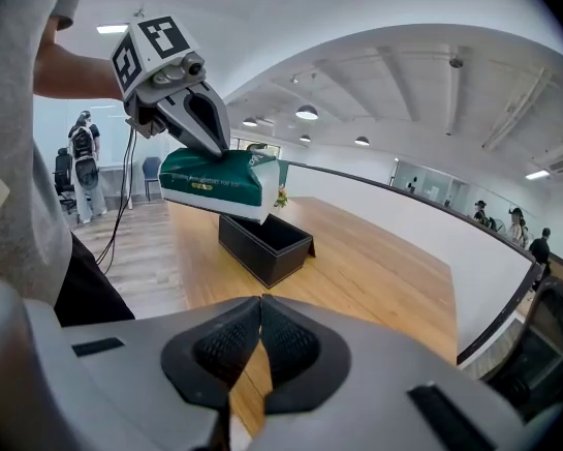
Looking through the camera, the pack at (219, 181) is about 16.2 centimeters away.
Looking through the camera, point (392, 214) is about 82.2 centimeters away.
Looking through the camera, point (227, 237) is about 37.6 centimeters away.
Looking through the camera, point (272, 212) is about 60.1 centimeters away.
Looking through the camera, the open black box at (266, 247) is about 28.9 centimeters away.
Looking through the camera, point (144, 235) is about 149.3 centimeters away.
